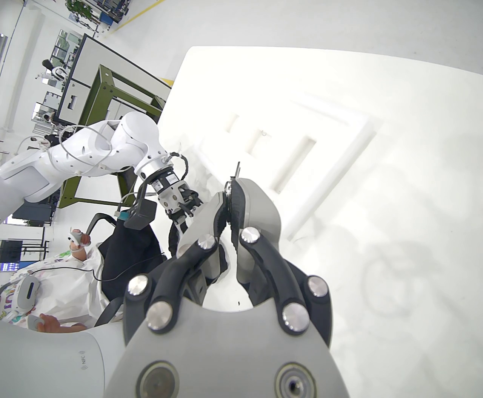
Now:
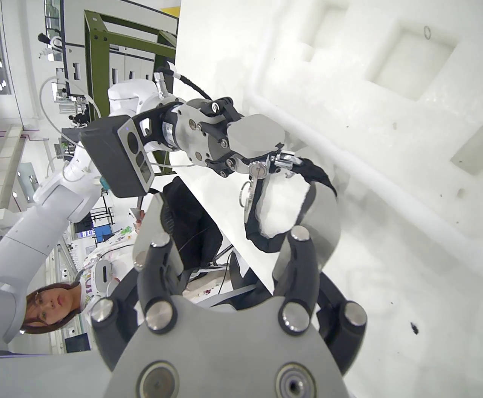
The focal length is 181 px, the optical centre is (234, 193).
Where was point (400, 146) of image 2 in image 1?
[254, 181]
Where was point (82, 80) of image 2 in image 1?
[74, 110]
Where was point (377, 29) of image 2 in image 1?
[251, 130]
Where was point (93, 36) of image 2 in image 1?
[103, 86]
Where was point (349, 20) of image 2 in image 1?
[242, 124]
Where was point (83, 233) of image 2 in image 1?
[5, 264]
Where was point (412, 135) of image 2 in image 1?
[259, 176]
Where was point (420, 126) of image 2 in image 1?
[262, 172]
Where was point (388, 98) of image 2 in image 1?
[252, 159]
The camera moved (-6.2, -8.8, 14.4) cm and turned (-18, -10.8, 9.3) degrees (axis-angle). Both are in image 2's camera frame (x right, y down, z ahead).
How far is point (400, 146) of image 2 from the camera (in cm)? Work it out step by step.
Match in image 1: (254, 181)
Lens distortion: too large to triangulate
Estimated depth ≈ 14.6 cm
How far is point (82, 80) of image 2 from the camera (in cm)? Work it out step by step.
Match in image 1: (74, 110)
Lens distortion: too large to triangulate
Estimated depth ≈ 127.0 cm
